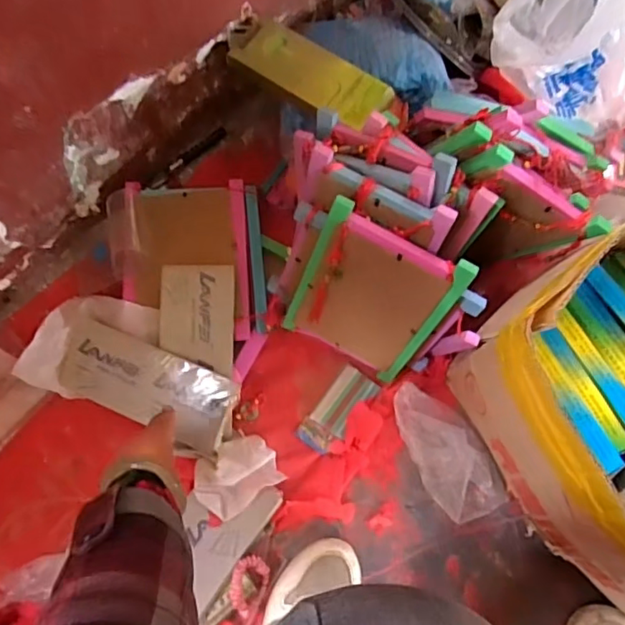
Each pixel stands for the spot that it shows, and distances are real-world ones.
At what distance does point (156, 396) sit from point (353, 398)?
236 mm

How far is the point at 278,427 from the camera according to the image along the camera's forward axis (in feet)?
2.270

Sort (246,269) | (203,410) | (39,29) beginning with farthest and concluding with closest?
(246,269), (203,410), (39,29)

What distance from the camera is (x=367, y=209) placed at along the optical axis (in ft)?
1.860

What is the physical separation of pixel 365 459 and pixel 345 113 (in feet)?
1.366

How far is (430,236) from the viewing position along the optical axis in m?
0.555

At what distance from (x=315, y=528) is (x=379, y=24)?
0.661 m

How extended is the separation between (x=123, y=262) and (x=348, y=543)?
430 mm

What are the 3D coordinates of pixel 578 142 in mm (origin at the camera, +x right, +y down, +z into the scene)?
(285, -182, 604)

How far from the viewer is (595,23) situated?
666 mm

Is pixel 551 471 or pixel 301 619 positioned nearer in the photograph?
pixel 301 619

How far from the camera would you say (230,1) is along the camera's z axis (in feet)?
2.249

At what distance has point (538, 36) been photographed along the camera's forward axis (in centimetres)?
77.8

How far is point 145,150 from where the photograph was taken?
2.429 feet

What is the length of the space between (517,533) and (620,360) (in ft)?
0.760

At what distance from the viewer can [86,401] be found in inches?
27.22

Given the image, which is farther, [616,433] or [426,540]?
[426,540]

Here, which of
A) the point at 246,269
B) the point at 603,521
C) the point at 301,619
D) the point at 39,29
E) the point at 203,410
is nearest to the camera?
the point at 301,619

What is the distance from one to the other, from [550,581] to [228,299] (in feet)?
1.617

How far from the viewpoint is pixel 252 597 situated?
614 mm

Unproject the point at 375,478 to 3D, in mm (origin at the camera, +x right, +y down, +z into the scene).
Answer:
(75, 199, 677)

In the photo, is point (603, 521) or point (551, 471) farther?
point (551, 471)

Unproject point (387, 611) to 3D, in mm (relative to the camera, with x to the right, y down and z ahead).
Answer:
(33, 131, 247)
